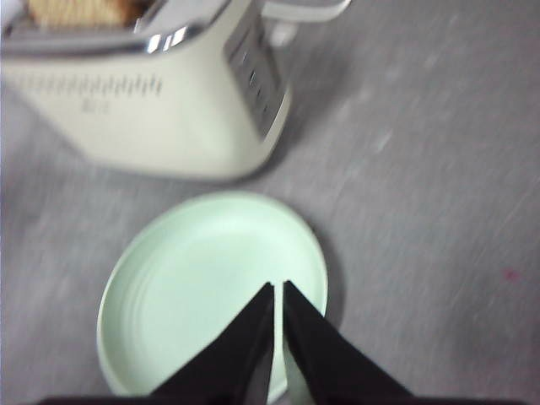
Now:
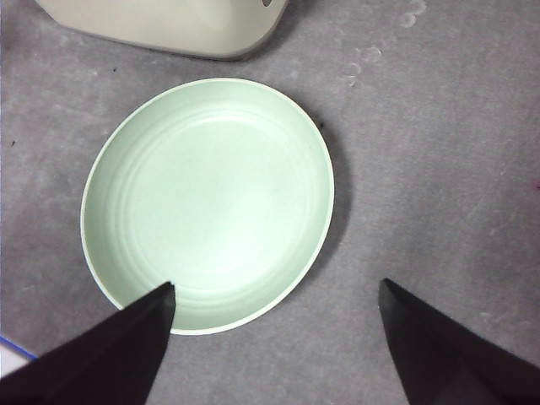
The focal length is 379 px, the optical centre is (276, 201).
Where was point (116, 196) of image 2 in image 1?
[130, 300]
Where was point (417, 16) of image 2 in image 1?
[386, 141]
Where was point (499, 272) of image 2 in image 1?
[487, 356]
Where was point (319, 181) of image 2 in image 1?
[314, 278]
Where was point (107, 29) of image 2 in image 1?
[134, 160]
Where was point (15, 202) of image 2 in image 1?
[36, 311]
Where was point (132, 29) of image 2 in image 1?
[155, 159]
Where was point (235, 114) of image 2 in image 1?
[239, 223]
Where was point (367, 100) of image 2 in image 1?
[351, 208]
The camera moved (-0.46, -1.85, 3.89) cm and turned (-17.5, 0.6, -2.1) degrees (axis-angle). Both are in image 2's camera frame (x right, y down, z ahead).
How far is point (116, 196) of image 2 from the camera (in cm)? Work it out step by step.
Match in image 1: (130, 300)
Lens distortion: small
Without the rotation = (130, 300) rotated by (17.5, -0.6, 2.1) degrees = (128, 177)
Disparity in y = 177 − 196 = -19 px
Pixels from centre = 177 − 201 = -24 px
Depth = (focal length × move down − pixels from centre × move ahead) / disparity = (379 × (-1.85) − (-24) × 3.89) / (-19) = (-701.15 − (-93.36)) / (-19) = -607.79 / (-19) = 32.0 cm
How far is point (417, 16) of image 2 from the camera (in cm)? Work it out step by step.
Match in image 1: (386, 141)
Lens distortion: small
Without the rotation = (386, 141) rotated by (17.5, -0.6, 2.1) degrees = (397, 17)
Disparity in x = 397 − 417 = -20 px
Pixels from centre = 397 − 276 = 121 px
Depth = (focal length × move right − pixels from centre × move ahead) / disparity = (379 × (-0.46) − 121 × 3.89) / (-20) = (-174.34 − 470.69) / (-20) = -645.03 / (-20) = 32.3 cm
